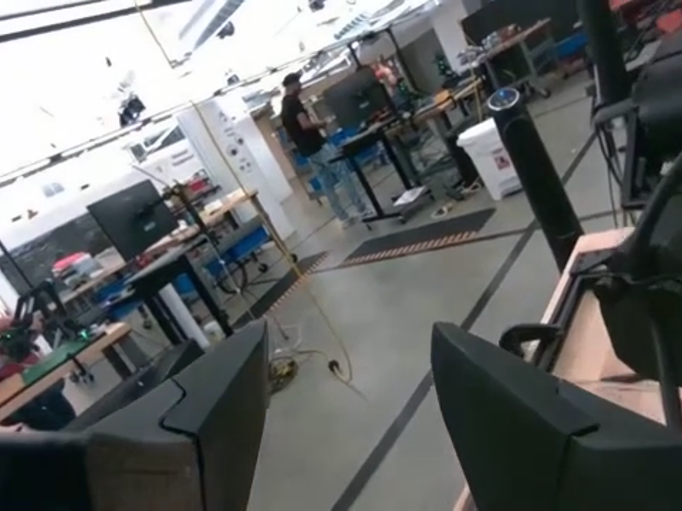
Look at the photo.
Input: How far off is point (174, 337) from whoever took this picture (cm)?
Output: 308 cm
Input: Give me the range from the camera to point (490, 266). Answer in cm.
Output: 297 cm
Input: Point (587, 176) and point (267, 63): distance (cm)?
Output: 375 cm
